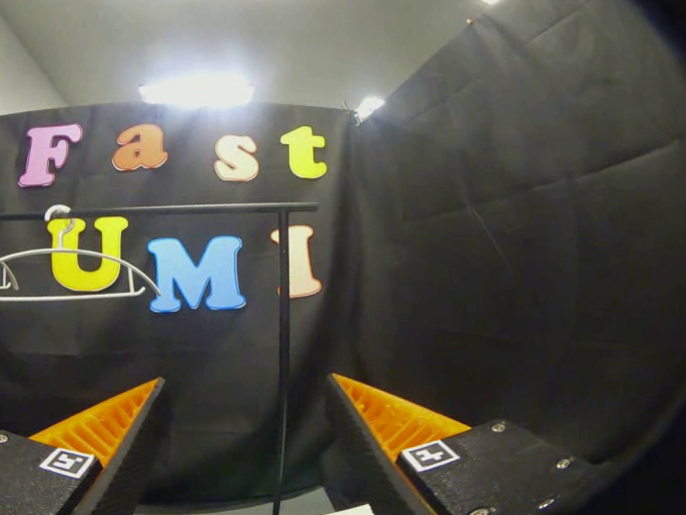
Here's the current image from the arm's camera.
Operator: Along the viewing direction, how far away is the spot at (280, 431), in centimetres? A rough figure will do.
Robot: Around 48 centimeters
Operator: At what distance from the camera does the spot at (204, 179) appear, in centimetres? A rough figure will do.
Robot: Around 106 centimeters
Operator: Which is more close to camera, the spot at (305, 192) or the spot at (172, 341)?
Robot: The spot at (172, 341)
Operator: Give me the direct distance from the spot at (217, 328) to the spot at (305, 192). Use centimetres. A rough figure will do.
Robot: Around 66 centimeters
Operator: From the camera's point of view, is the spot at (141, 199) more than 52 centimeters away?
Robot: Yes
